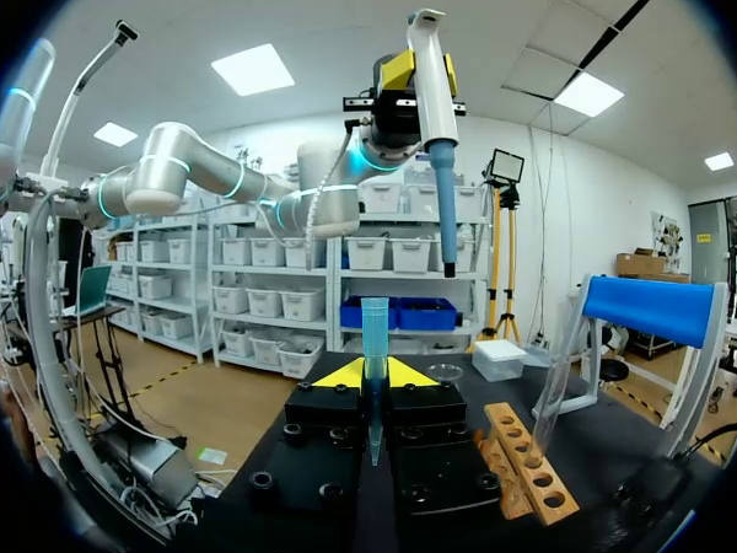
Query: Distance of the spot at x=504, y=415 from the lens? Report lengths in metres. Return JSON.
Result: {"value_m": 0.272}
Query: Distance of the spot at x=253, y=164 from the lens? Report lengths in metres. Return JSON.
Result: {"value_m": 2.495}
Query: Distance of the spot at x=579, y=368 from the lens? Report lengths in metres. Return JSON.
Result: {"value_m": 1.868}
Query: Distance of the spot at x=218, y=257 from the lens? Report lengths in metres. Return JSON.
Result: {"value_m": 2.337}
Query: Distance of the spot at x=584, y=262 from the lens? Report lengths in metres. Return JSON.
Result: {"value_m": 2.193}
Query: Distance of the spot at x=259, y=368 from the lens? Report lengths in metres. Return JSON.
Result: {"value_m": 2.020}
